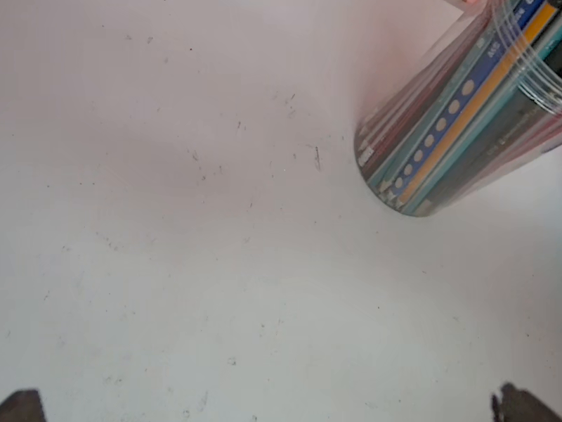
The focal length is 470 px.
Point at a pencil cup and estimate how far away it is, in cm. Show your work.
Location: (485, 110)
Edges: (429, 52), (511, 170)
Span in pixels = sqrt((511 - 429)**2 + (170 - 52)**2) = 144 px
True span ~ 7.7 cm
Distance = focal length * true span / span in pixels = 470 * 7.7 / 144 = 25.1 cm
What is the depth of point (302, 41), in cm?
36.3
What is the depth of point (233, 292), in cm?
27.0
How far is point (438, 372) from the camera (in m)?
0.29
